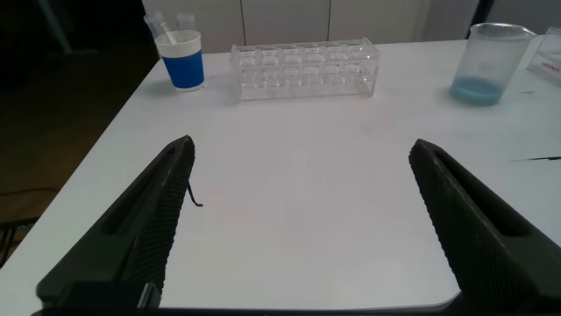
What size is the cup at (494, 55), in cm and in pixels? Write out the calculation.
Real span ≈ 12.1 cm
Endpoints: (479, 104), (505, 24)
Span in pixels = √((505 - 479)² + (104 - 24)²) = 84 px
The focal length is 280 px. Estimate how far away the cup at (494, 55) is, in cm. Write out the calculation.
Distance = focal length × real span / span in pixels = 280 × 12.1 / 84 = 40.3 cm
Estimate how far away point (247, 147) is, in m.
0.389
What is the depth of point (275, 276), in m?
0.253
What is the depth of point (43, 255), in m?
0.277
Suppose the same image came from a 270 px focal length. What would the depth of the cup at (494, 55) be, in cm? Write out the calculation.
Distance = focal length × real span / span in pixels = 270 × 12.1 / 84 = 38.9 cm
